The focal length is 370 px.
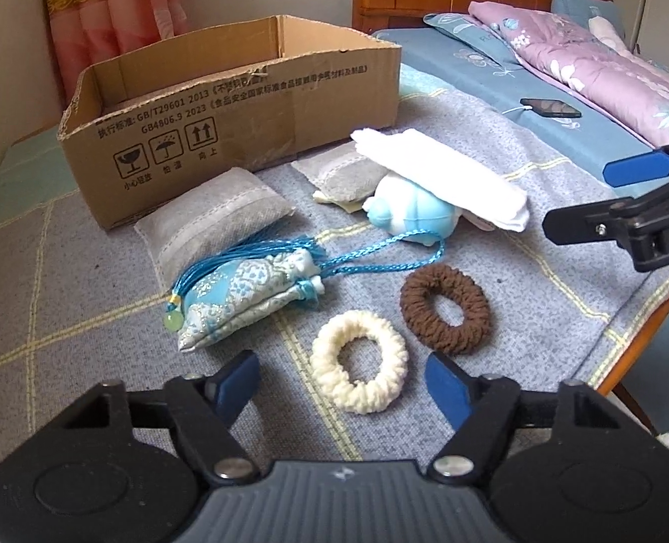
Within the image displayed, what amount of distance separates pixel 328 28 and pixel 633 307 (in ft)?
1.197

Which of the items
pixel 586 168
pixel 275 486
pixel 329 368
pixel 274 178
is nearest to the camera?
pixel 275 486

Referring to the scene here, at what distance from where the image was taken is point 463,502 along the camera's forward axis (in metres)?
0.051

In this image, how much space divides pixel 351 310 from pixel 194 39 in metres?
0.400

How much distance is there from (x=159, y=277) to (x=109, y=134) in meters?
0.093

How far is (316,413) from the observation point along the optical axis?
0.499ft

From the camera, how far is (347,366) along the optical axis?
0.543 ft

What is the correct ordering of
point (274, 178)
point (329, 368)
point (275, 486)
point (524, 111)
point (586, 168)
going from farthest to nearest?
point (524, 111) → point (586, 168) → point (274, 178) → point (329, 368) → point (275, 486)

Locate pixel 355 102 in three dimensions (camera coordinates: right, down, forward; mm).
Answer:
(16, -131, 269)

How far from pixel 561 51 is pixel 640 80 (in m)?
0.247

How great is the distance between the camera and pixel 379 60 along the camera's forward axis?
25.3 cm

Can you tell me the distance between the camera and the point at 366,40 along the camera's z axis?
28.4 centimetres

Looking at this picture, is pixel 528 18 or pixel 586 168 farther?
pixel 528 18

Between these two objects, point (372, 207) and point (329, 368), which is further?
point (372, 207)

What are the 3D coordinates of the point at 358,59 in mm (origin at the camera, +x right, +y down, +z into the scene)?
(17, -155, 243)

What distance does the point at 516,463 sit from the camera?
0.057 metres

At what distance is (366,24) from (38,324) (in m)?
1.278

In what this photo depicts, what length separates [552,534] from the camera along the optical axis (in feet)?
0.128

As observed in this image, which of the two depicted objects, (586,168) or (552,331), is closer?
(552,331)

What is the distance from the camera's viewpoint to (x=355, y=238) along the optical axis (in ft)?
0.734

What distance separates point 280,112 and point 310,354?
6.60 inches

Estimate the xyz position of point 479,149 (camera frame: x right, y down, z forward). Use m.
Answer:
(0.126, -0.106, 0.298)

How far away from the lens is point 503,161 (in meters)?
0.287
